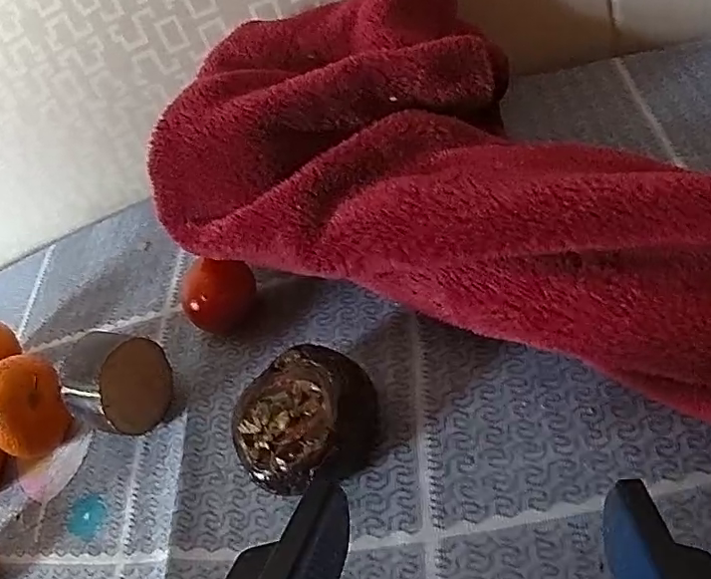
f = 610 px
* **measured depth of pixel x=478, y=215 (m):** 0.15
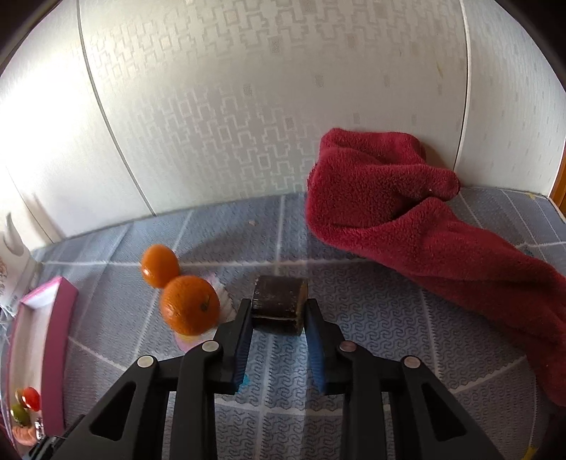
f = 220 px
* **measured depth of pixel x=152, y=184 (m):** 0.23
